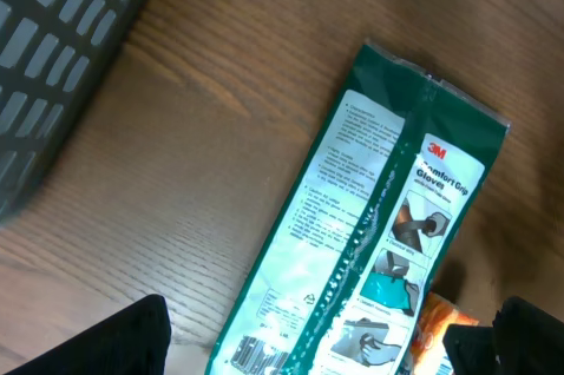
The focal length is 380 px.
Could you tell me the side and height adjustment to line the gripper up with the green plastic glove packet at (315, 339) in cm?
Left 1.0 centimeters, then down 15.5 centimeters
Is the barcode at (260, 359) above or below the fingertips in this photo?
Below
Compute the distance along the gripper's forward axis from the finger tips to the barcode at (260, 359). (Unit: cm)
12.4 centimeters
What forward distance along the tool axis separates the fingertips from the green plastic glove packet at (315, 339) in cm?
13.1 centimeters
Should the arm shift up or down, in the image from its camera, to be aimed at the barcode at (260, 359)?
Down
